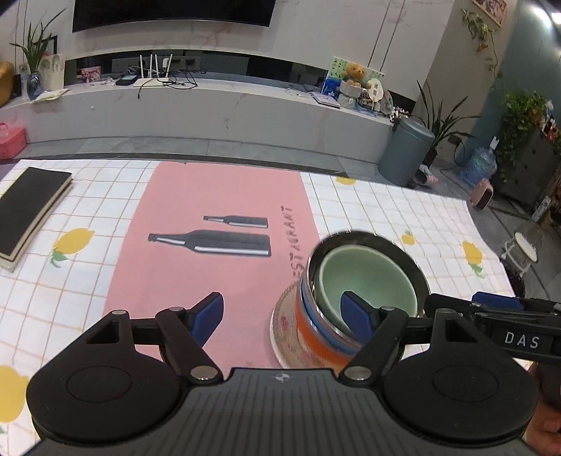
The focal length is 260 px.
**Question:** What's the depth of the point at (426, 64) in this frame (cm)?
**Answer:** 136.5 centimeters

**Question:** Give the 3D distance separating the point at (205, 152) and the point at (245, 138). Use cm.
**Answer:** 25.8 centimeters

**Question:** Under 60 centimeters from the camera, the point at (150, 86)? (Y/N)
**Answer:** N

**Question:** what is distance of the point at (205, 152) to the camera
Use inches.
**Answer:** 50.9 inches

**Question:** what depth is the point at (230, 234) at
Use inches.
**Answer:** 14.9 inches

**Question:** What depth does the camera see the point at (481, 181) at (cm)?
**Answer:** 162.4 centimeters

